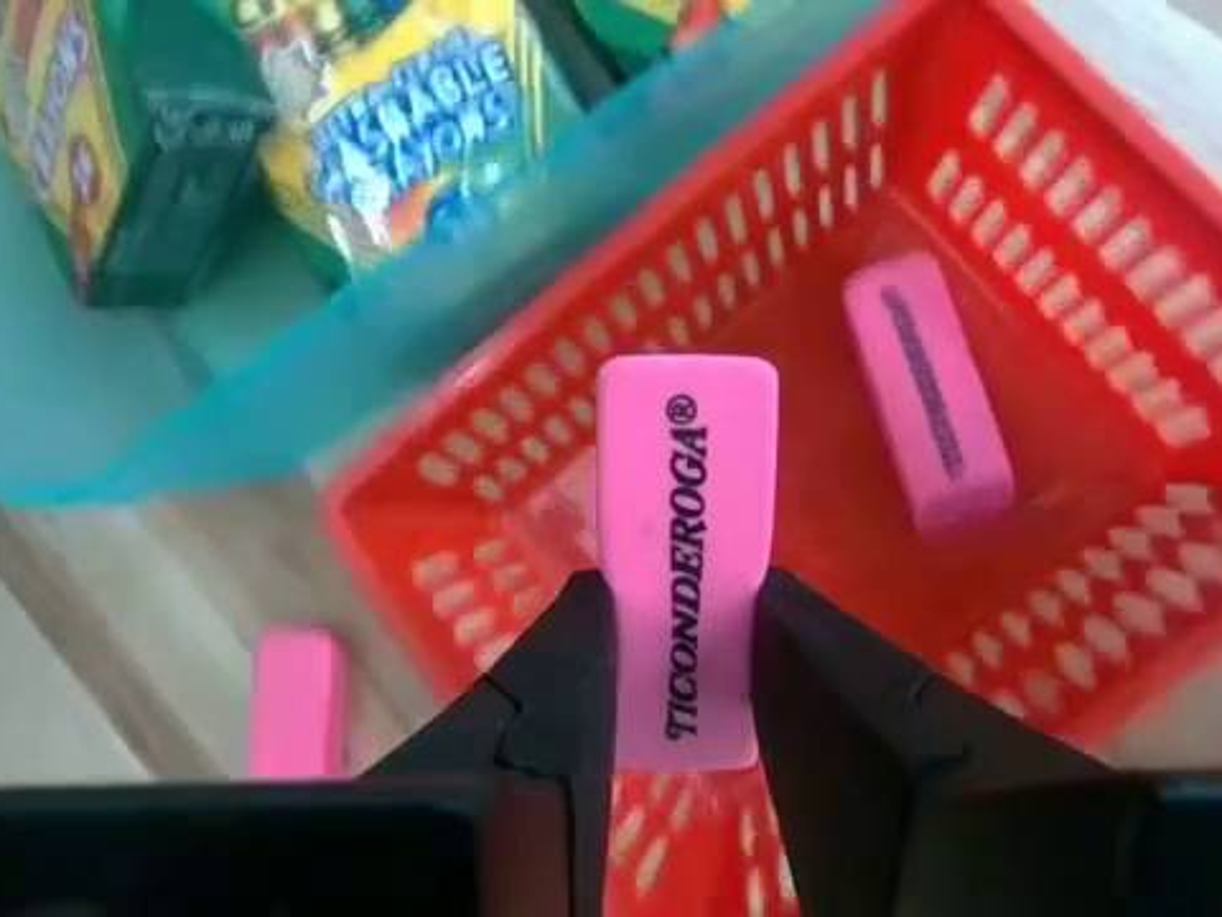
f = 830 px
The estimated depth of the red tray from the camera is 17.1 centimeters.
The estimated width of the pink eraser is 1.9 centimeters.
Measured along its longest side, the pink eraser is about 5.1 centimeters.
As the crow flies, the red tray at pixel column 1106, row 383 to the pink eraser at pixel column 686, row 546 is 12.4 centimeters.
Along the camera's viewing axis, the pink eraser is 9.5 centimeters out.
